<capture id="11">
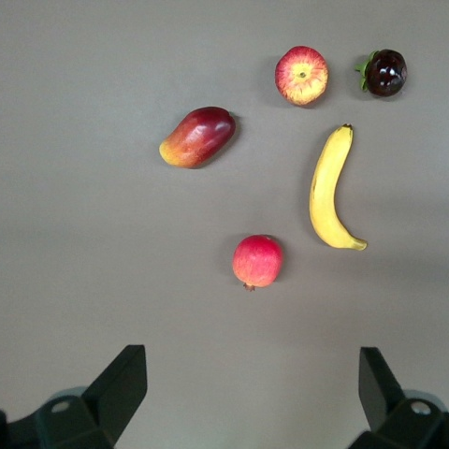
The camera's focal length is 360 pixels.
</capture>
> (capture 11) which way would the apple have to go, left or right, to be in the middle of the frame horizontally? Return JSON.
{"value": "left"}
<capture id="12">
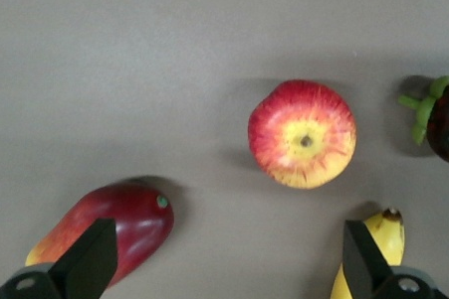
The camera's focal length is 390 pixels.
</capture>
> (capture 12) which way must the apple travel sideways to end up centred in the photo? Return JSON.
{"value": "left"}
